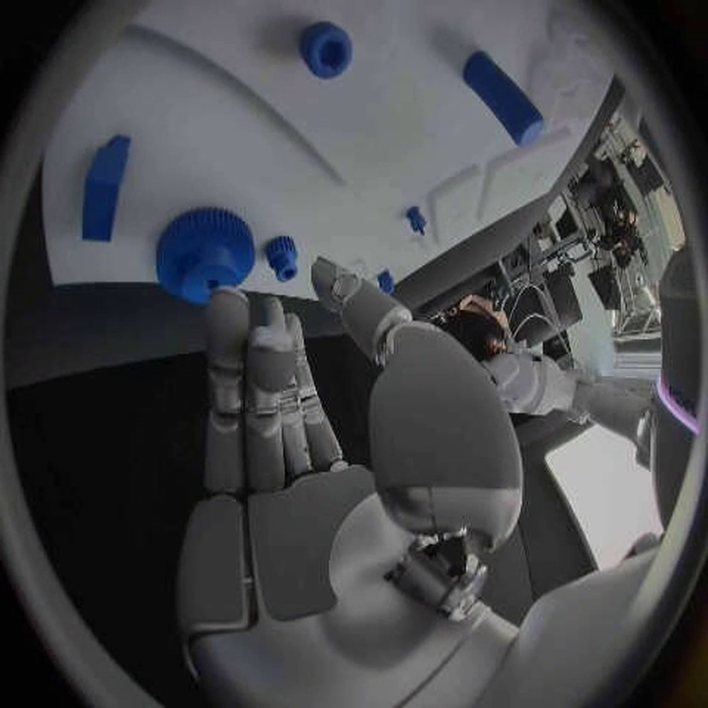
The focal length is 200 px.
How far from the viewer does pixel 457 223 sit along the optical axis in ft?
0.670

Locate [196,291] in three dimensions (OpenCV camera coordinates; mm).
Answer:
(-89, -30, 96)

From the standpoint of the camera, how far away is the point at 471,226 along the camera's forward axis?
0.227 metres

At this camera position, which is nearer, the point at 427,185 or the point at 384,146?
the point at 384,146

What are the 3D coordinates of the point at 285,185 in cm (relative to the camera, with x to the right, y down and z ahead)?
(-3.5, -7.5, 9.3)

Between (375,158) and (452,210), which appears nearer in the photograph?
(375,158)

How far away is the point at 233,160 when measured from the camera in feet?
0.216

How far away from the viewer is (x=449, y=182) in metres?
0.132

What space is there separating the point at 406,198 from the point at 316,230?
0.077m

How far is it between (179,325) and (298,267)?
0.430 ft

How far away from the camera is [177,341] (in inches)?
6.97

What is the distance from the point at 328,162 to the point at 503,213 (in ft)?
0.948

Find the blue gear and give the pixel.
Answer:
(204,251)

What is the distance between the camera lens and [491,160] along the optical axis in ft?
0.377

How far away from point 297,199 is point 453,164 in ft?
0.398

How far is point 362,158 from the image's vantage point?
9.4cm

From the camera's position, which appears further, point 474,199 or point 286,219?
point 474,199

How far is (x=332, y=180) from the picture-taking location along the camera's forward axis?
0.339 ft
